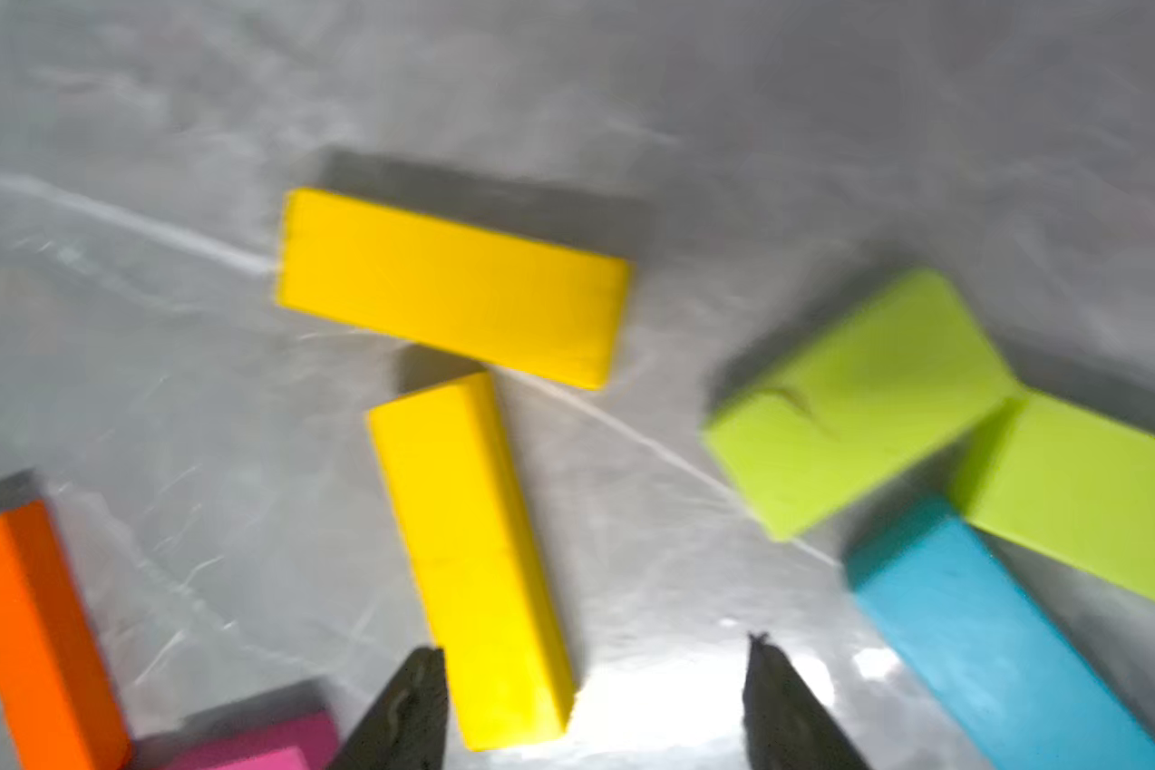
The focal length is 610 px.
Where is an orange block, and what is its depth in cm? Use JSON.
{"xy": [3, 557], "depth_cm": 19.8}
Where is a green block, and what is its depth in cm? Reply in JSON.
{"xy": [897, 379], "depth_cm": 13.4}
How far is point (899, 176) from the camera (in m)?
0.142
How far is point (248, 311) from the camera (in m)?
0.186
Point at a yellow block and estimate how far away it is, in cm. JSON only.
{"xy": [505, 299], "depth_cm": 15.1}
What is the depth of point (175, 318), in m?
0.192
